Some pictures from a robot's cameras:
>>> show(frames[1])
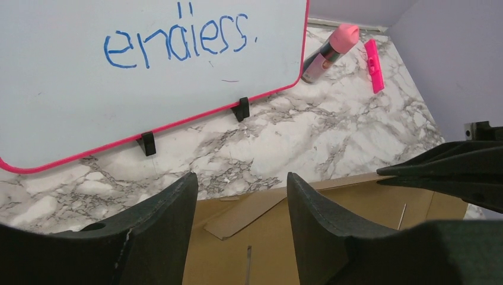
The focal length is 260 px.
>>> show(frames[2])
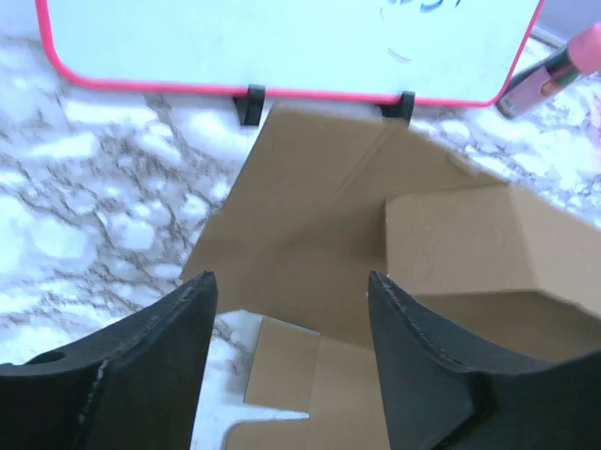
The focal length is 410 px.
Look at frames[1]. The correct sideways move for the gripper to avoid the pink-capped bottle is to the left.
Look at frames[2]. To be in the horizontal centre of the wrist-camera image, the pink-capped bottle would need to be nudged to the left.
